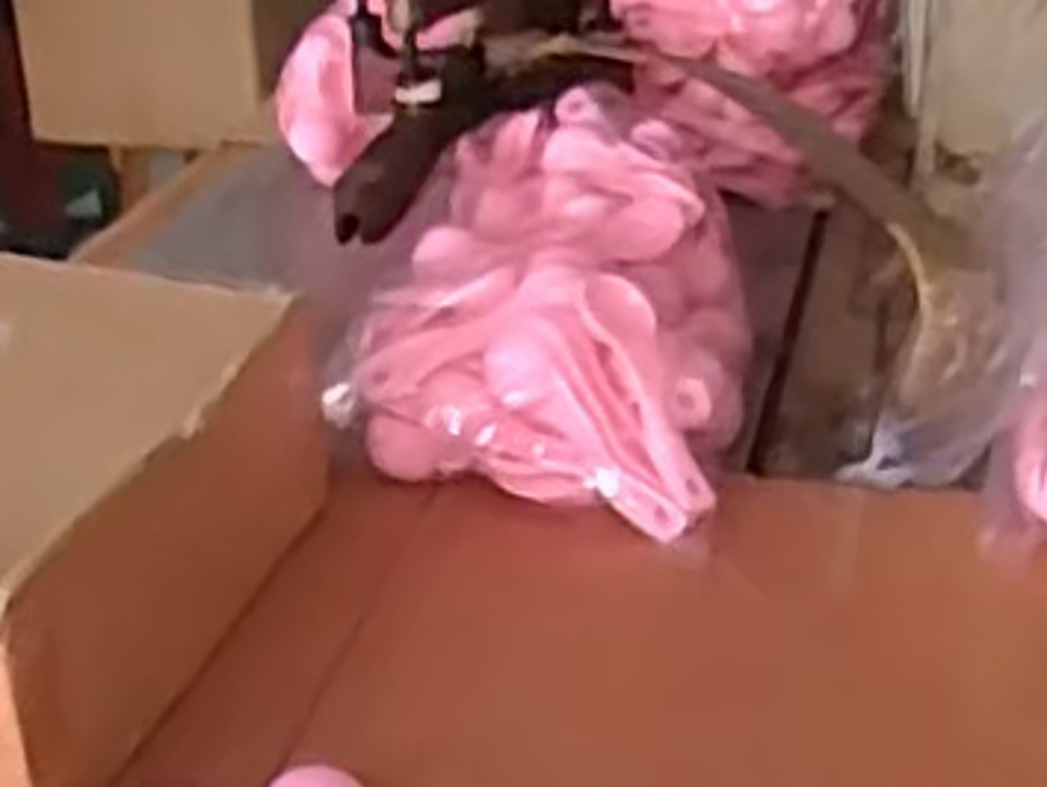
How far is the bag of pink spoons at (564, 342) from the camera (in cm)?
90.5
